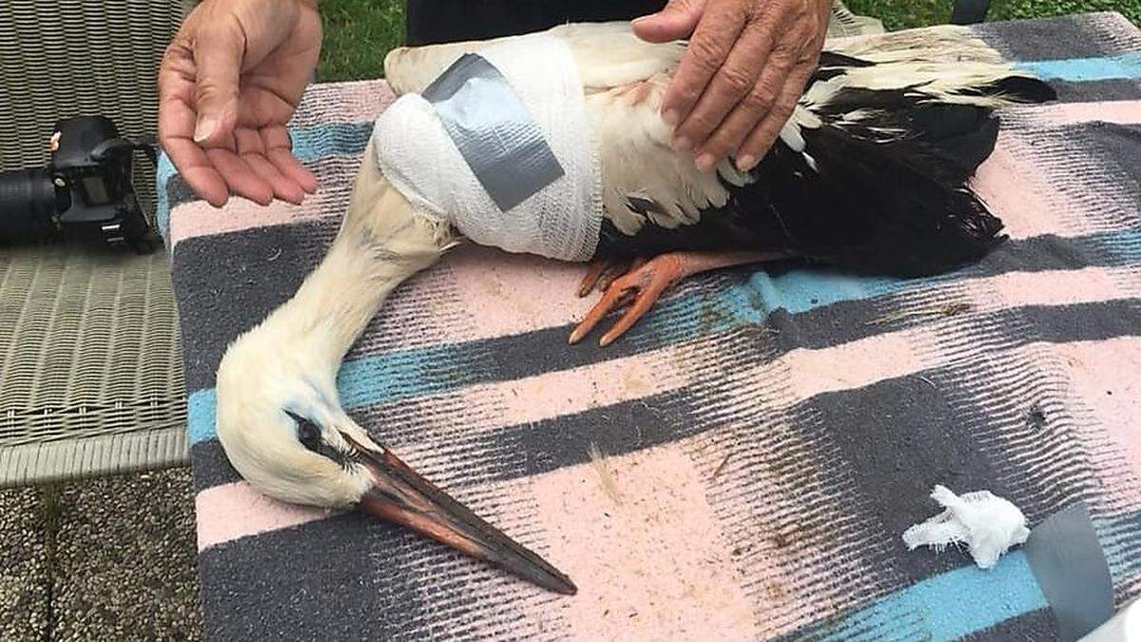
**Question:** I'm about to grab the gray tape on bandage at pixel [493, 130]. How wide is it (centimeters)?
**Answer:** ~5.3 centimeters

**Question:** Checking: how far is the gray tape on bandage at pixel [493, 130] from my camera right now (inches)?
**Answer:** ~45.9 inches

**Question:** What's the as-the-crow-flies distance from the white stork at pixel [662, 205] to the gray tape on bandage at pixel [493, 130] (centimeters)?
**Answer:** ~13.5 centimeters

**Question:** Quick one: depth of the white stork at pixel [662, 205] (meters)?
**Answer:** ~1.218 meters

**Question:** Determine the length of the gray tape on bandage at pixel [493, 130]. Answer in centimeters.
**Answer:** ~10.1 centimeters

